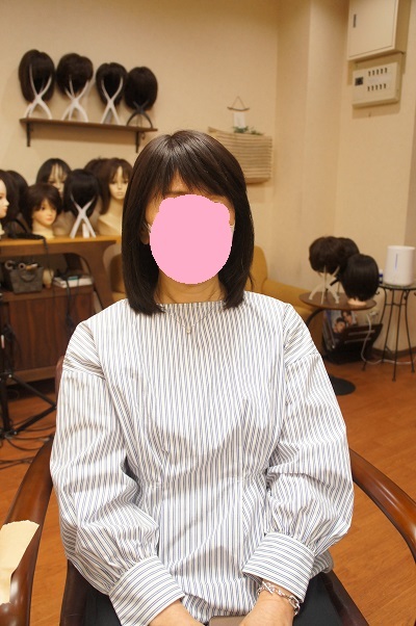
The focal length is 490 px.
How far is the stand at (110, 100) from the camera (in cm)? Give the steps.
Edge pixels: (121, 77), (120, 124)
Real size ≈ 30.9 cm
Apparent size = √((121 - 120)² + (124 - 77)²) = 47 px
Depth = focal length × real size / apparent size = 490 × 30.9 / 47 = 322.1 cm
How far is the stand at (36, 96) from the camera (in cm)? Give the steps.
Edge pixels: (30, 66), (28, 118)
Real size ≈ 31.2 cm
Apparent size = √((30 - 28)² + (118 - 66)²) = 52 px
Depth = focal length × real size / apparent size = 490 × 31.2 / 52 = 294.0 cm
